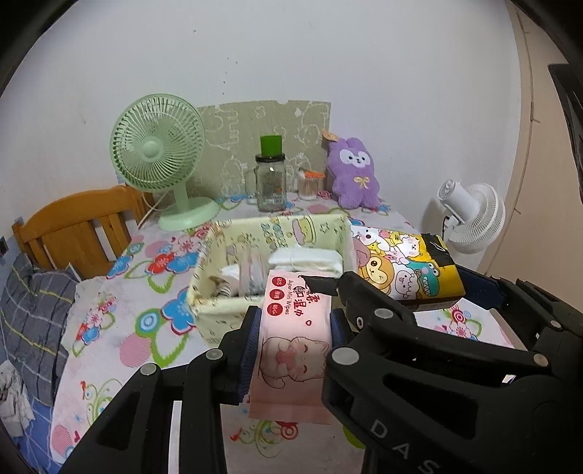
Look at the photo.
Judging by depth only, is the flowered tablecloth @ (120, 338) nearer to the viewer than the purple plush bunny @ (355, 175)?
Yes
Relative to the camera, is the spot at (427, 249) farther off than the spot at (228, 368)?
Yes
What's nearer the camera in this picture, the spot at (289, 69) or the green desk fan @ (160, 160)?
The green desk fan @ (160, 160)
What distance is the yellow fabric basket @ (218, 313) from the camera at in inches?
7.2 inches
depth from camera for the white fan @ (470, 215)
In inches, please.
23.3 inches
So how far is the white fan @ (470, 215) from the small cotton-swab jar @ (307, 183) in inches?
22.8 inches
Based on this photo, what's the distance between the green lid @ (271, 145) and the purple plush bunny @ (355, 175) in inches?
8.9 inches
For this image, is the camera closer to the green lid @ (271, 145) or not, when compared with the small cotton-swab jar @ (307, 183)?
Yes
